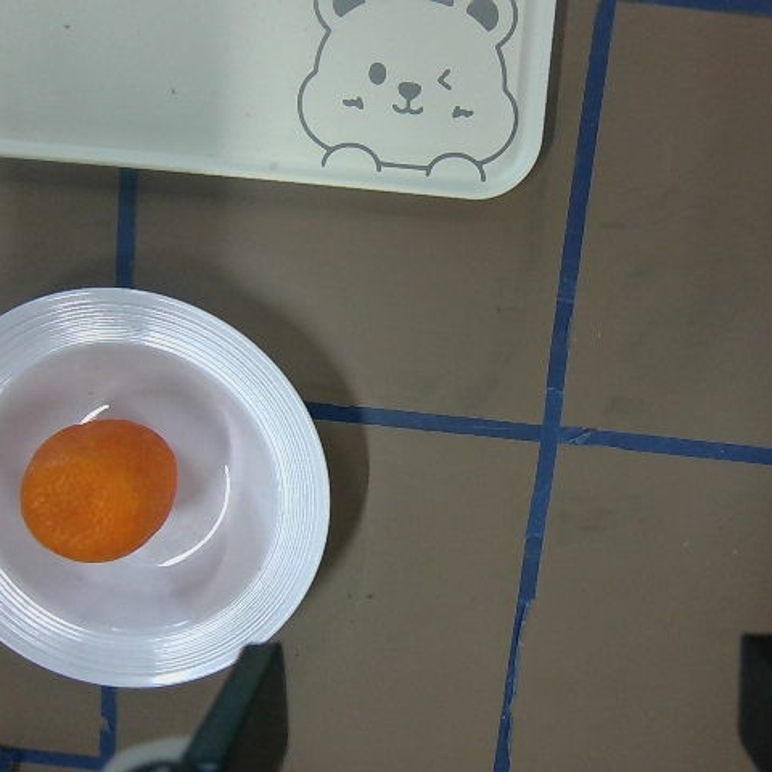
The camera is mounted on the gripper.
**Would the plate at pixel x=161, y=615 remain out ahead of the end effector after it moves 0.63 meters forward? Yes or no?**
no

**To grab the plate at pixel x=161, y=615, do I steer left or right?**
left

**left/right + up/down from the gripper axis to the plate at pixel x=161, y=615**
left: 0.179 meters; down: 0.103 meters

